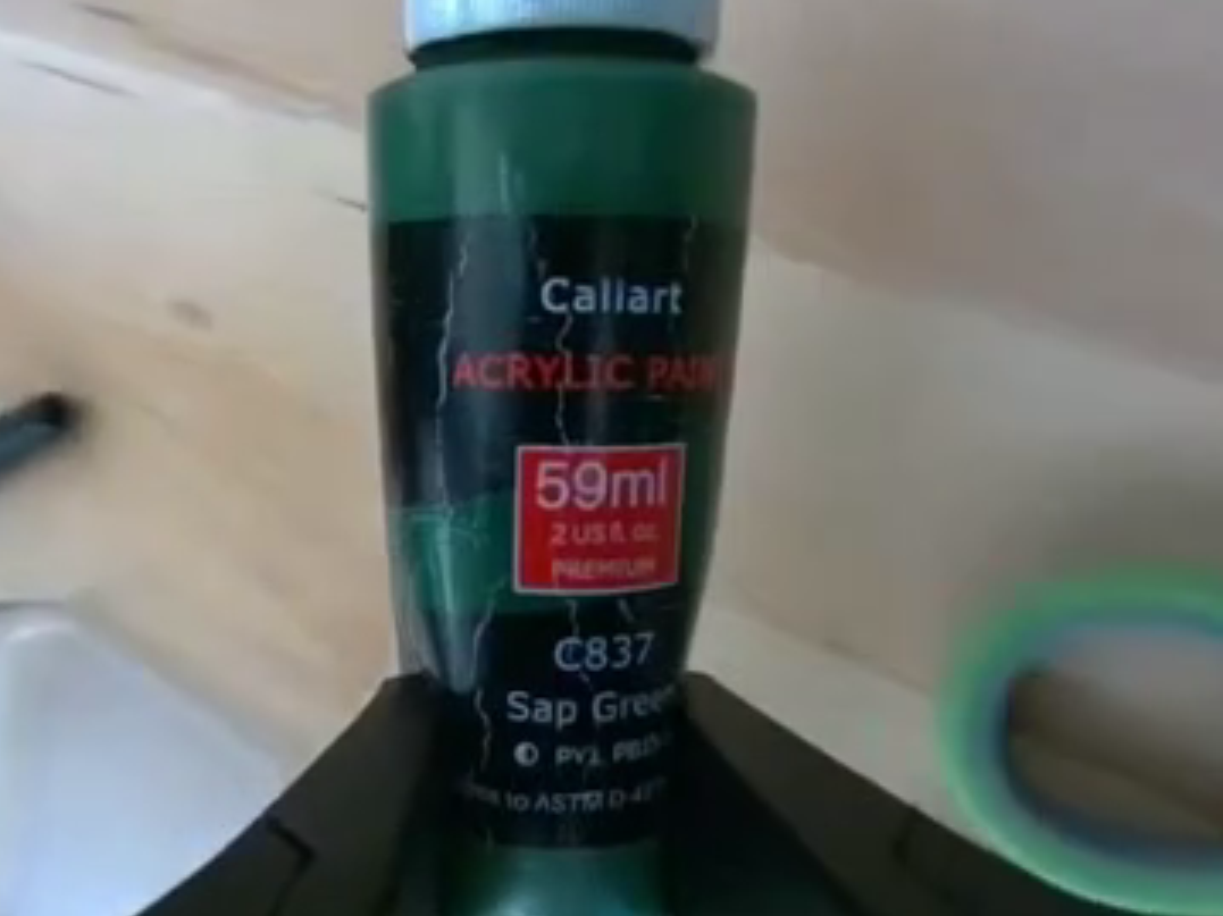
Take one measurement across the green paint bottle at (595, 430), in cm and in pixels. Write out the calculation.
Physical span ≈ 2.8 cm
Edges: (386, 430), (723, 430)
Apparent span = 723 − 386 = 337 px
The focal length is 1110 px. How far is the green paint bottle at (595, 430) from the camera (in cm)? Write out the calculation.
Depth = focal length × physical span ÷ apparent span = 1110 × 2.8 ÷ 337 = 9.2 cm
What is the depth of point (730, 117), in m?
0.09
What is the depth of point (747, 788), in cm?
7.9
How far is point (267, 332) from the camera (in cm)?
18.7
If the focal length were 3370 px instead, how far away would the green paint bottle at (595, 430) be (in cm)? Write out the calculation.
Depth = focal length × physical span ÷ apparent span = 3370 × 2.8 ÷ 337 = 28.0 cm
